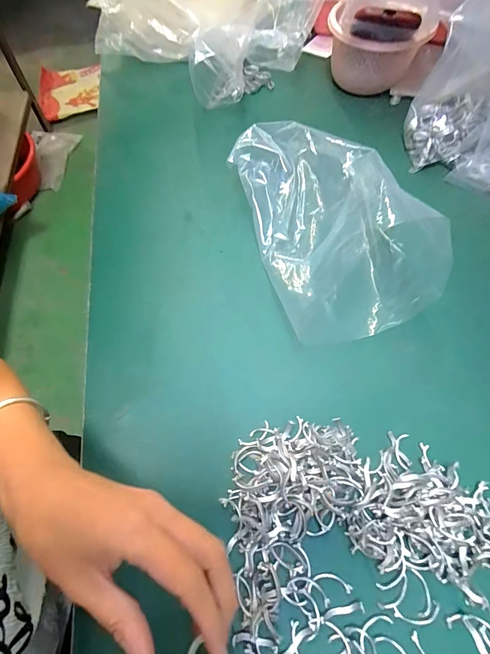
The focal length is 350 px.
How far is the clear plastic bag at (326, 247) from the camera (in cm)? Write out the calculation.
Edge pixels: (288, 121), (361, 339)
Physical size: about 26.1 cm
Size in the image = sqrt((361 - 288)^2 + (339 - 121)^2) = 230 px
Depth = focal length * physical size / size in the image = 350 * 26.1 / 230 = 39.7 cm
